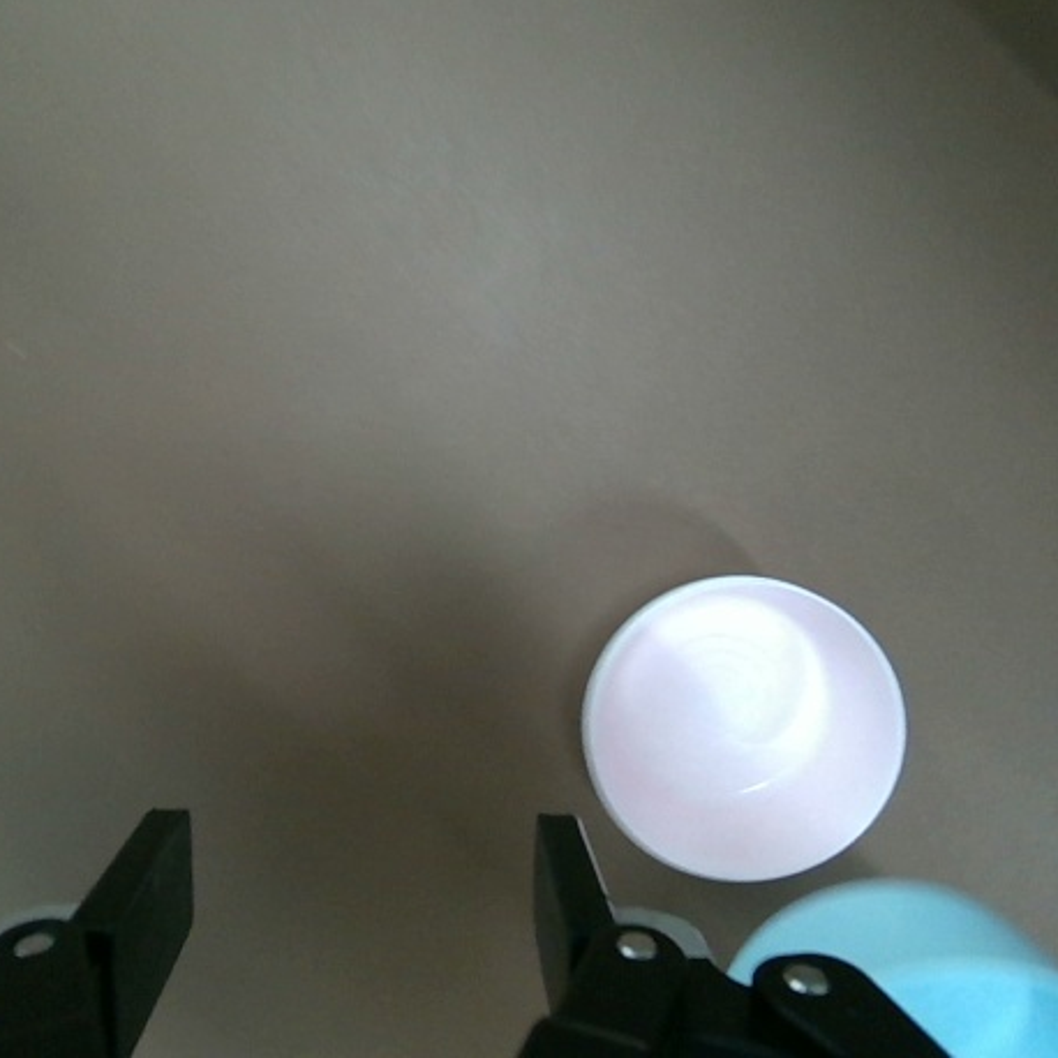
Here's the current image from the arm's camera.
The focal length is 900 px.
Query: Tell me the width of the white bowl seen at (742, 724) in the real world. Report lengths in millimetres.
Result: Around 128 mm.
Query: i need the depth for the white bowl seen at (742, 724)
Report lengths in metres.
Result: Around 0.370 m.
